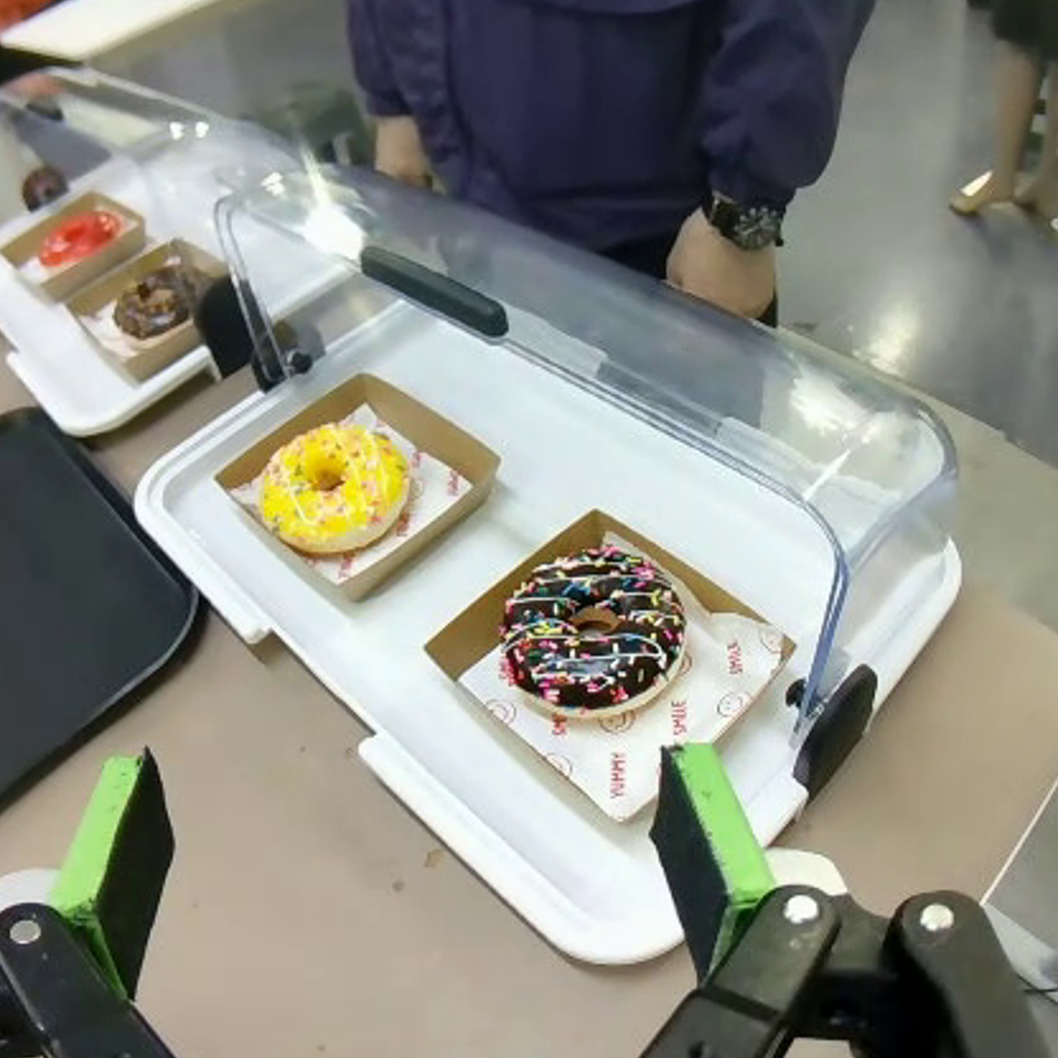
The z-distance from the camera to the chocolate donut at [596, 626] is 17.5 in.
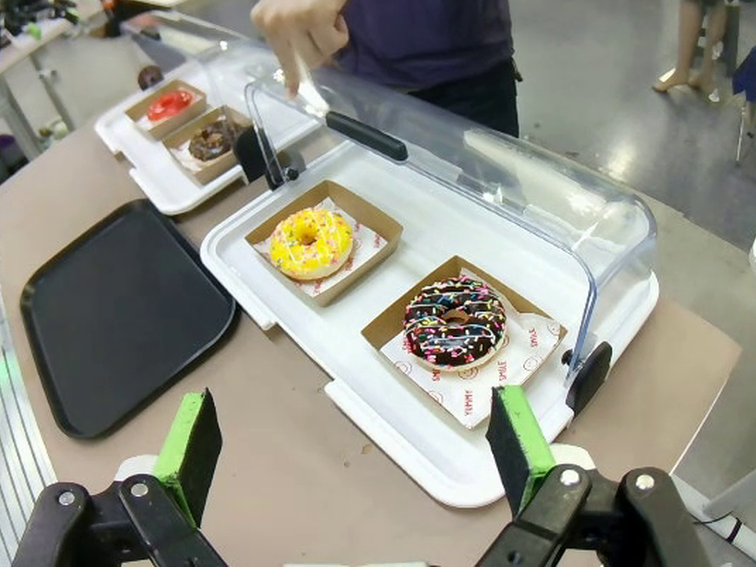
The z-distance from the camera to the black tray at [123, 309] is 22.8 in.
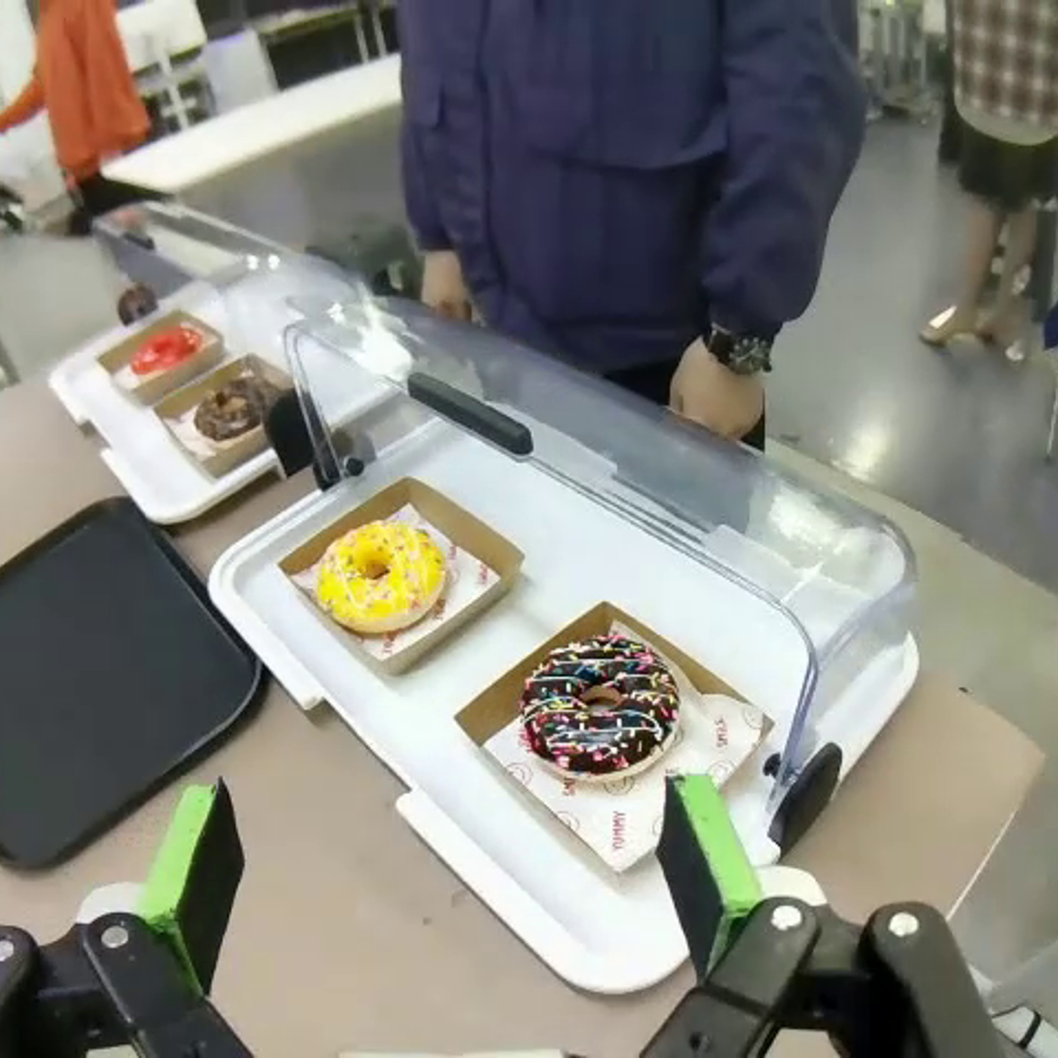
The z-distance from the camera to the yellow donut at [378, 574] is 22.8 in.
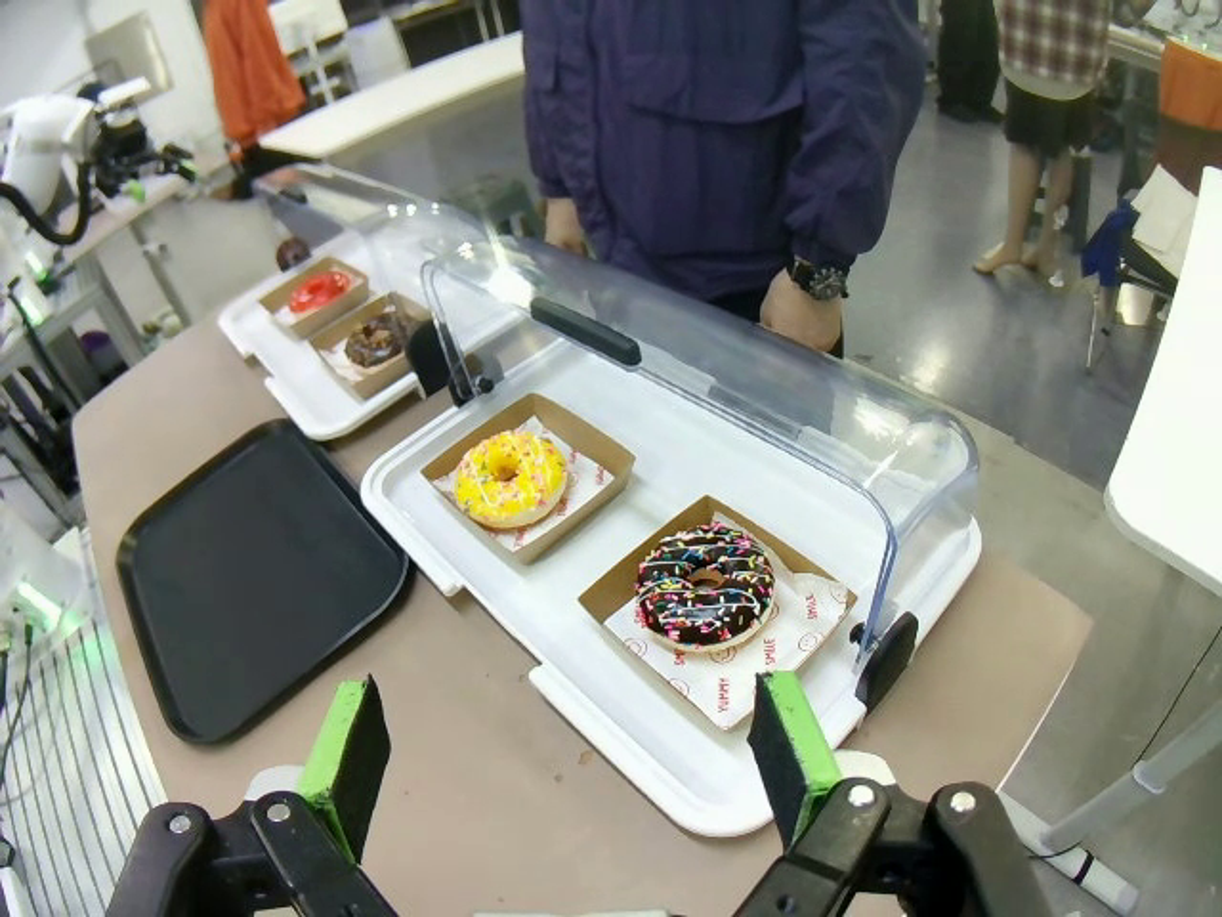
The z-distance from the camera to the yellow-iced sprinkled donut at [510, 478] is 22.3 in.
